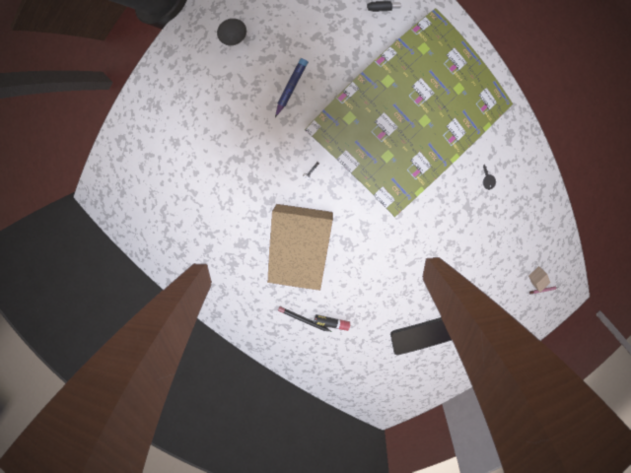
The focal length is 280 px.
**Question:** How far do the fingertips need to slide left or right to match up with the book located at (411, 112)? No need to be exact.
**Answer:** Right 12 cm

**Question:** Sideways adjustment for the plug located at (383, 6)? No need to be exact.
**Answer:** Right 9 cm

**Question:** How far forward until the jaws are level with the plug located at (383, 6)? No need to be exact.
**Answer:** Approx. 25 cm

